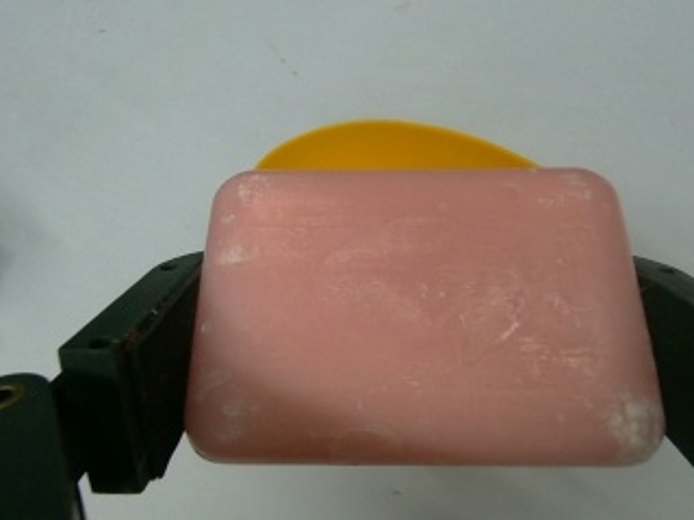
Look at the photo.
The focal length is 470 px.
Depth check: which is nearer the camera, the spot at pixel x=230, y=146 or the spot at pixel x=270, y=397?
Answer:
the spot at pixel x=270, y=397
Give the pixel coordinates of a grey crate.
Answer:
I can't find the grey crate in this picture.
